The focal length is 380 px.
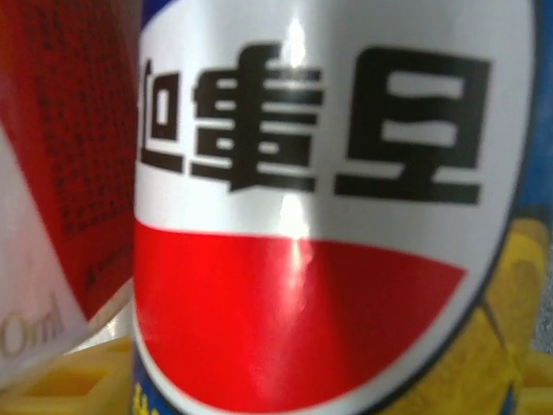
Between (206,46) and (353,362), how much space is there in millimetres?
38

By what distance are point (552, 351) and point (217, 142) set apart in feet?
0.360

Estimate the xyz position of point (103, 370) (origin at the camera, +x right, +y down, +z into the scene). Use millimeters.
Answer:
(-33, 31, 72)

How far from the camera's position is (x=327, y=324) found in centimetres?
4.0

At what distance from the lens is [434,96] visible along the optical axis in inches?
1.45

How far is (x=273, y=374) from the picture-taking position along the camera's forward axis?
0.041 metres

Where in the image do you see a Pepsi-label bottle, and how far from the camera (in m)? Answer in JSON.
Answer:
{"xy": [324, 209], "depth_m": 0.039}

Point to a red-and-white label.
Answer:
[46, 161]

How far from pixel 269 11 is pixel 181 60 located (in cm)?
1.2

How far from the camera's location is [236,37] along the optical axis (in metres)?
0.040

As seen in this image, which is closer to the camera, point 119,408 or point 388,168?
point 388,168

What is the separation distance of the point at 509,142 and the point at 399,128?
13 millimetres

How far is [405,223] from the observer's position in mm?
38

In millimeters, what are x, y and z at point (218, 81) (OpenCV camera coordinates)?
(-6, -14, 41)

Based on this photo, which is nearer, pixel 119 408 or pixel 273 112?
pixel 273 112

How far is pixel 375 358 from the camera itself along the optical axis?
4.0 centimetres

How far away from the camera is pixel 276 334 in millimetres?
41

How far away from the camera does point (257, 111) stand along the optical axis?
4.0 cm
